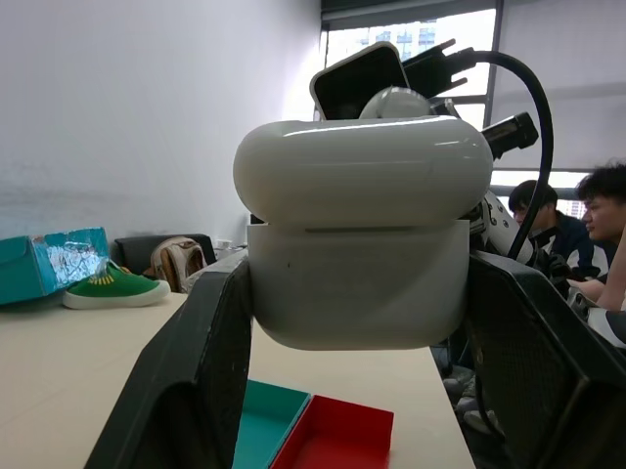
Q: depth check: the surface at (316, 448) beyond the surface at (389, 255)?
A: yep
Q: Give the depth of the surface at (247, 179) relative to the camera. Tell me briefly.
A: Roughly 77 millimetres from the viewpoint.
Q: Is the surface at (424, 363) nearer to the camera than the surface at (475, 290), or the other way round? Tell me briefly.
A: The surface at (475, 290) is in front.
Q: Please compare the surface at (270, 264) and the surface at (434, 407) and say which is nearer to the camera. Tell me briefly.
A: The surface at (270, 264), I think.
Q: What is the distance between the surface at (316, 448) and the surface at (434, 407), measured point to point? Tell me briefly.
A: 170 millimetres or so.
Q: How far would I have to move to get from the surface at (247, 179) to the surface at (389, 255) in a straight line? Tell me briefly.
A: 35 millimetres
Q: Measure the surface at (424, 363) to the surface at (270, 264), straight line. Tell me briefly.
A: About 530 millimetres, straight-line.
